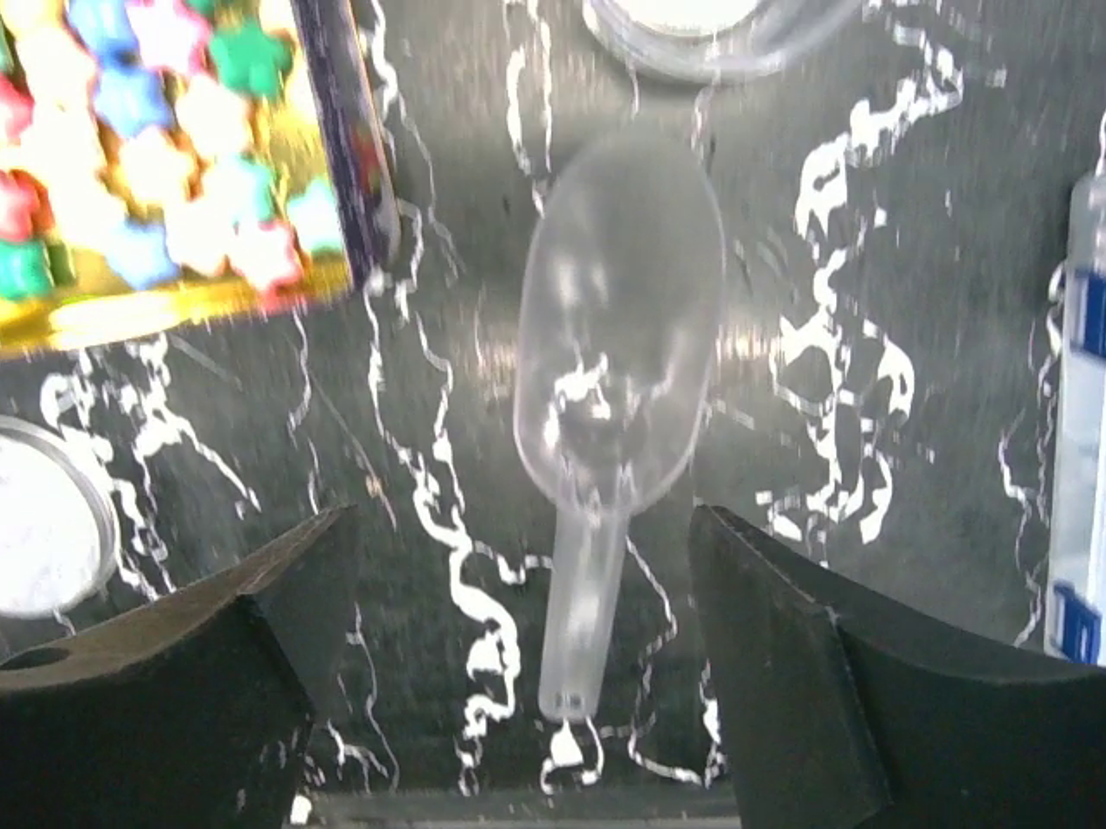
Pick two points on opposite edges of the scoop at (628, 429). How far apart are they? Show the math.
Physical size ≈ 6.7 cm
Edge pixels: (515, 414), (693, 439)
Apparent size = √((693 − 515)² + (439 − 414)²) = 180 px
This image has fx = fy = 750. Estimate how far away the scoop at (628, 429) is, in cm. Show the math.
Distance from the camera = focal length × physical size ÷ apparent size = 750 × 6.7 ÷ 180 = 27.9 cm
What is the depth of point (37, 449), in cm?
28.2
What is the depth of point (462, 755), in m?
0.34
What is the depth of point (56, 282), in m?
0.26
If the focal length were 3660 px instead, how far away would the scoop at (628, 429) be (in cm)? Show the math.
Distance from the camera = focal length × physical size ÷ apparent size = 3660 × 6.7 ÷ 180 = 136.2 cm
